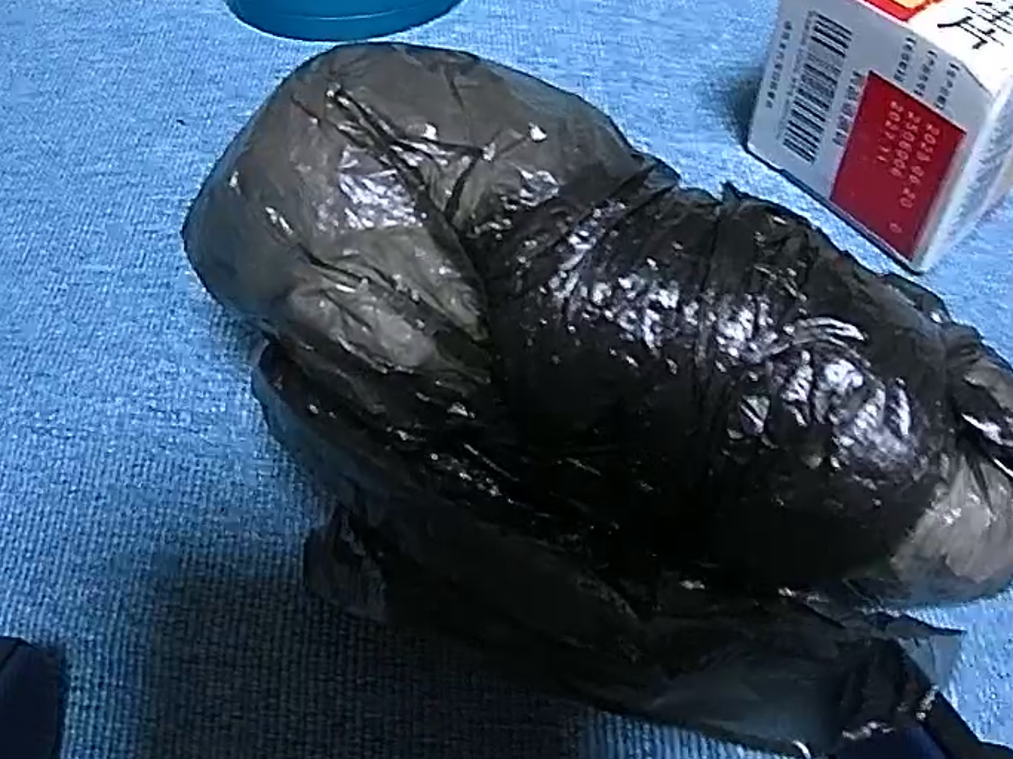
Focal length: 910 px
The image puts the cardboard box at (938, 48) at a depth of 13.5 cm.
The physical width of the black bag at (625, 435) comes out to 6.4 cm.
